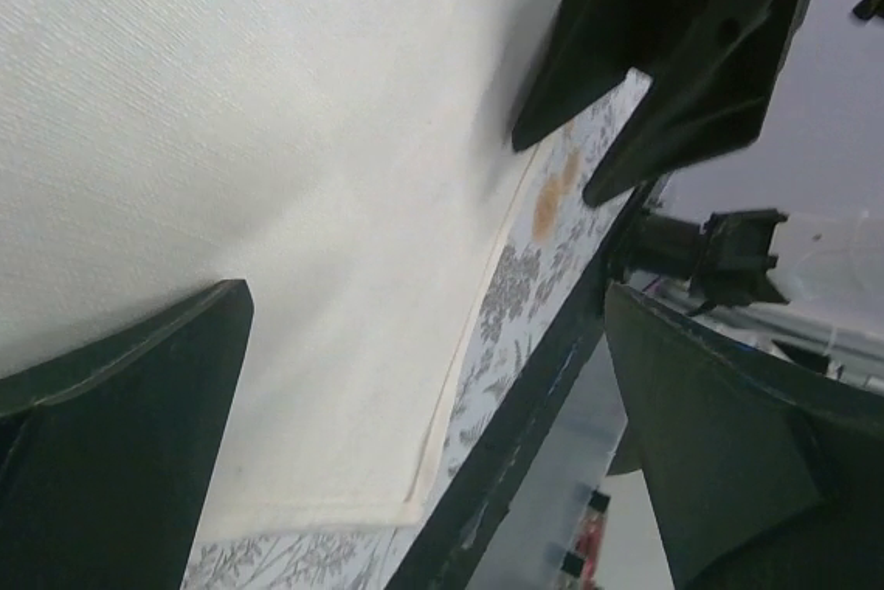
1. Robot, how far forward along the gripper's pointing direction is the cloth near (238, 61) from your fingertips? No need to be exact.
About 36 mm, forward only.
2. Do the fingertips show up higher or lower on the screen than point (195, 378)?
The fingertips are higher in the image.
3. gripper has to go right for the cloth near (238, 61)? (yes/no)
No.
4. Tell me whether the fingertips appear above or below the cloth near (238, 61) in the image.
In the image, the fingertips are below the cloth near (238, 61).
